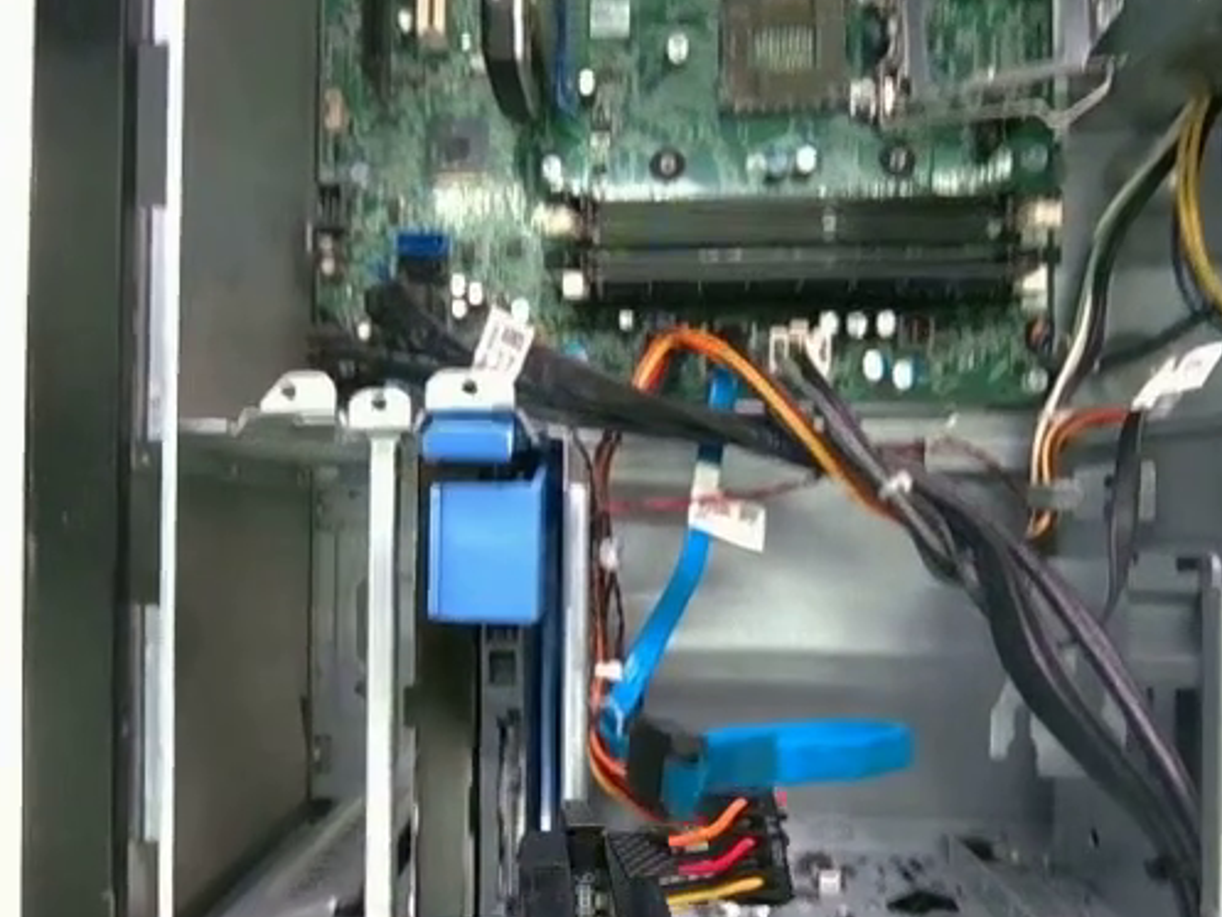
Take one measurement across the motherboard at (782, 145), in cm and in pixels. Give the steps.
Physical span ≈ 24.5 cm
Opposite edges: (320, 126), (1057, 157)
Span in the image = √((1057 - 320)² + (157 - 126)²) = 738 px
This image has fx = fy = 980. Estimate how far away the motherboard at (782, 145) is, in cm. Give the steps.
Distance from the camera = focal length · physical span / span in the image = 980 · 24.5 / 738 = 32.5 cm
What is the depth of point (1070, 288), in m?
0.318
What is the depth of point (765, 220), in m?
0.315
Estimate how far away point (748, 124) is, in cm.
32.5
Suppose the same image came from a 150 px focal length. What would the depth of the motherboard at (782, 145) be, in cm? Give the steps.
Distance from the camera = focal length · physical span / span in the image = 150 · 24.5 / 738 = 5.0 cm
